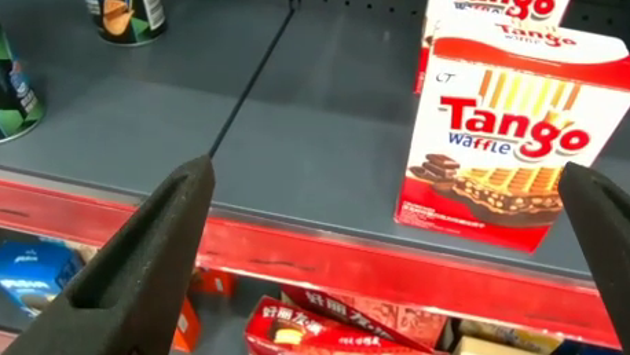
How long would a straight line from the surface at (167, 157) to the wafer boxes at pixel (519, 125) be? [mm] Approximately 263 millimetres.
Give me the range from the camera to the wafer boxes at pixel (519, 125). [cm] Close to 22.9 centimetres.
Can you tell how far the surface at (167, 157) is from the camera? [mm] That's 368 millimetres.
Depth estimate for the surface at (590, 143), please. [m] Close to 0.225 metres.
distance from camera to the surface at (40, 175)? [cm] Looks like 35.7 centimetres.
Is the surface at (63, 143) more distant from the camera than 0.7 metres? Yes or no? no
